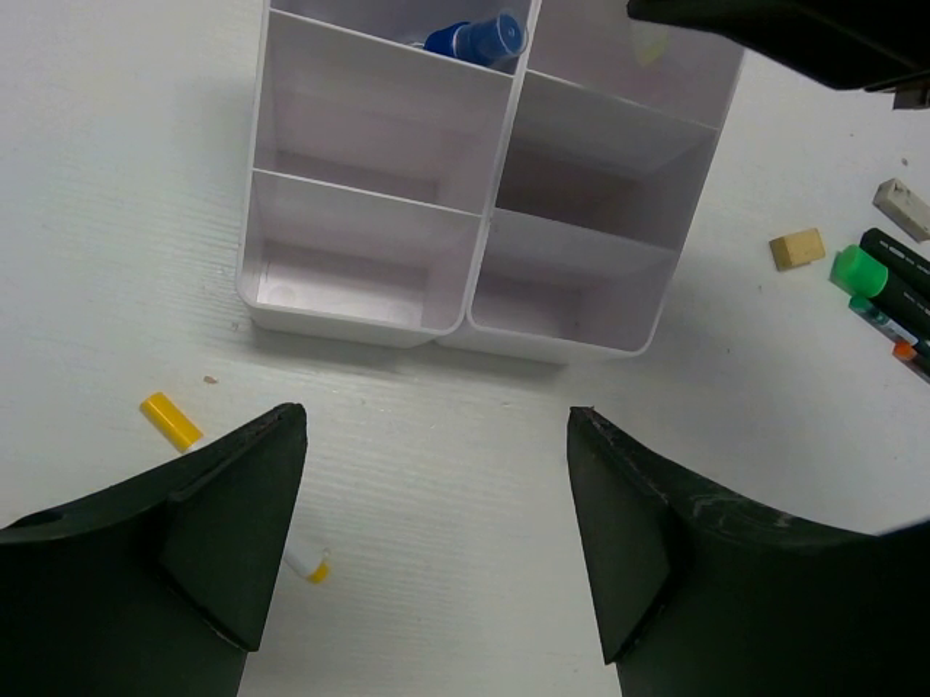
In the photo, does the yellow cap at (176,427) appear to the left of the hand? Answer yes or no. yes
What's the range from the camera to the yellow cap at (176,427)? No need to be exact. Somewhere near 27 cm.
